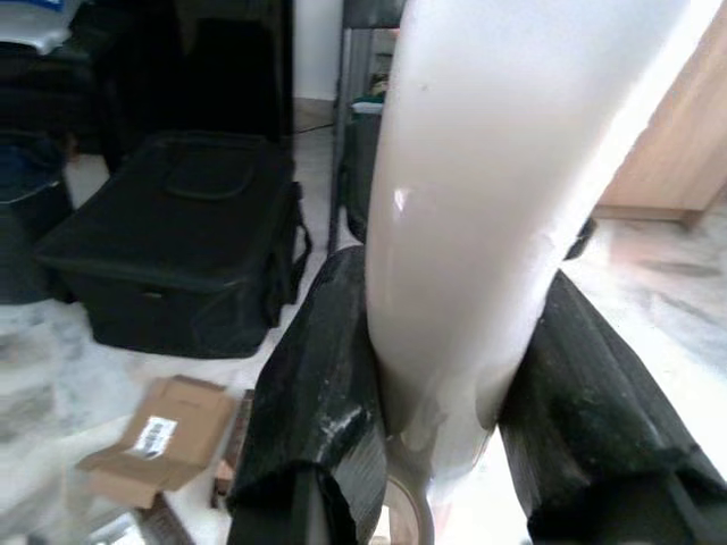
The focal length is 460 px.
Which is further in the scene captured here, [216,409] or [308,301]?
[216,409]

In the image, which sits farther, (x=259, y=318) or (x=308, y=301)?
(x=259, y=318)

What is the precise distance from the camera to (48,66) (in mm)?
834

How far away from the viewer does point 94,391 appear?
0.85 meters

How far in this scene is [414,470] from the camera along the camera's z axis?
75mm

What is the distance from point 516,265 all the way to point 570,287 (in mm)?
20

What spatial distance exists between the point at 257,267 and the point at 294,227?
21.7cm

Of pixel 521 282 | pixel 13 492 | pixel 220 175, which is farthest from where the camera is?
pixel 220 175

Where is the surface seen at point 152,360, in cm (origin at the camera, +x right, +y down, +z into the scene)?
(-42.0, 18.1, 90.6)

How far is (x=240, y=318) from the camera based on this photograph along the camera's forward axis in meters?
0.84

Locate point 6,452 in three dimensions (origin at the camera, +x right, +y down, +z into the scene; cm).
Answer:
(-60.3, 30.7, 77.1)

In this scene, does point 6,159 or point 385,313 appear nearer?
point 385,313

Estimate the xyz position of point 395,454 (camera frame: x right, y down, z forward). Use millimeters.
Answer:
(5, 30, 73)

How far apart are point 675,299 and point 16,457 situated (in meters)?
1.47

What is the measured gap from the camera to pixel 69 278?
794 mm

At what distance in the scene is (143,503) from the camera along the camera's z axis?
0.67m

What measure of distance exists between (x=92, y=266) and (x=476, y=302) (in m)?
0.86

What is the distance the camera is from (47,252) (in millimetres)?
774

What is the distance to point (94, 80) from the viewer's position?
86.7 centimetres

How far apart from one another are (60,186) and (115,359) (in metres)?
0.35

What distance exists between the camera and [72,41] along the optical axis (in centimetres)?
84.3

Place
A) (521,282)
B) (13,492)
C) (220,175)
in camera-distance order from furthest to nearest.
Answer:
(220,175)
(13,492)
(521,282)

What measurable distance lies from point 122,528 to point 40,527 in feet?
0.43
